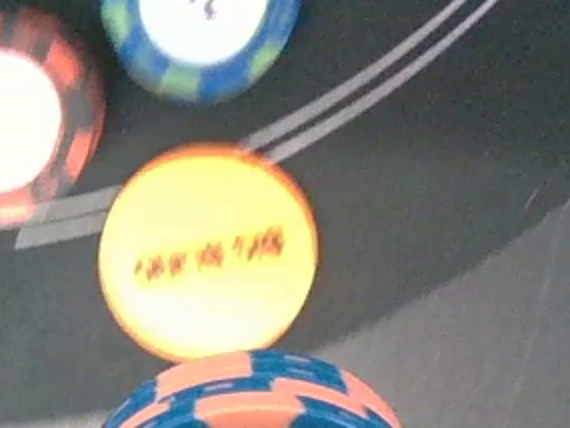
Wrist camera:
Q: Is it more than 0.1 m from the camera to the surface at 207,223? True or false?
A: true
Q: Tell me the distance between the surface at 181,287 and the surface at 397,93. I need it in m. Roughly is fine.
A: ~0.07 m
Q: Camera distance of the surface at 133,285, in m? Roughly is fine.
A: ~0.18 m
Q: Let me know the depth of the surface at 261,295. I need it in m. Roughly is fine.
A: ~0.18 m
Q: Under 0.09 m from the camera, the surface at 249,189? True or false?
A: false
Q: Guess how far the surface at 287,245 is from the lens. I need it in m. Roughly is fine.
A: ~0.18 m
